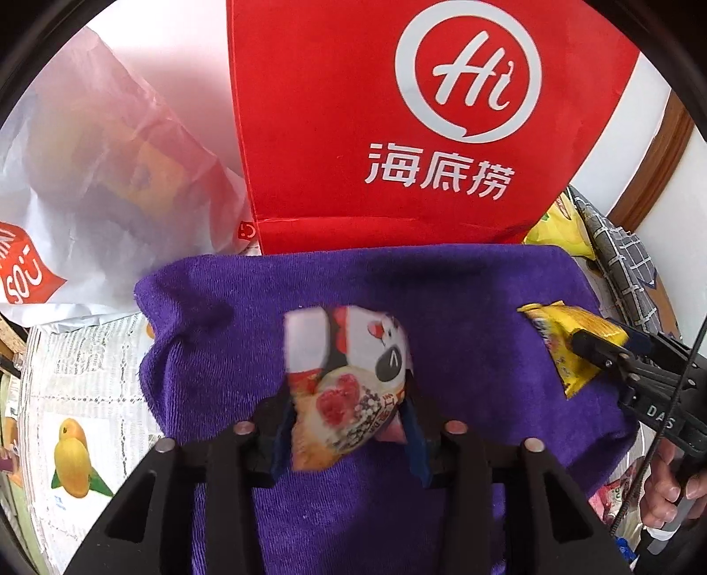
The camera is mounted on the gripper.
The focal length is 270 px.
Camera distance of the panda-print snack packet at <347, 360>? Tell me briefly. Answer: It's roughly 3.6 in from the lens.
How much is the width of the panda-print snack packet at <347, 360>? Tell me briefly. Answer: Around 1.6 in across.
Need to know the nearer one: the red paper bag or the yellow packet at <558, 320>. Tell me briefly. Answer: The red paper bag is closest.
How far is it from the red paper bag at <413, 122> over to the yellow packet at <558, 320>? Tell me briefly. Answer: Somewhere around 6.6 in.
